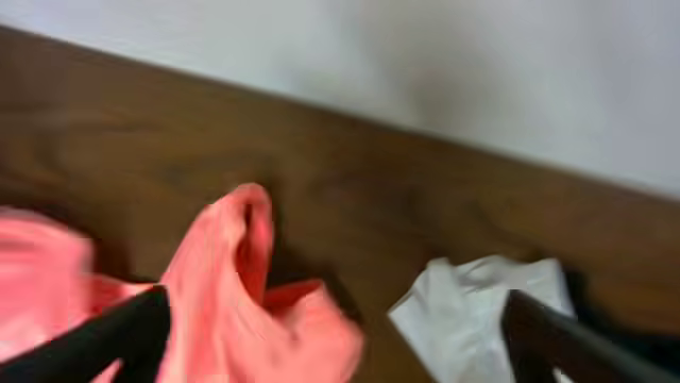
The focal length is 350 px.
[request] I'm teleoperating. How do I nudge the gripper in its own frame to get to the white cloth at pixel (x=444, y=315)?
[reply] 3.5 inches to the right, then 5.7 inches down, then 5.8 inches forward
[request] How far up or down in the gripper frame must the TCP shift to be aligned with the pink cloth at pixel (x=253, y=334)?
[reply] 4.9 inches down
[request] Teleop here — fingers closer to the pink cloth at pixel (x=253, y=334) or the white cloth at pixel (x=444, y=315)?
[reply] the pink cloth
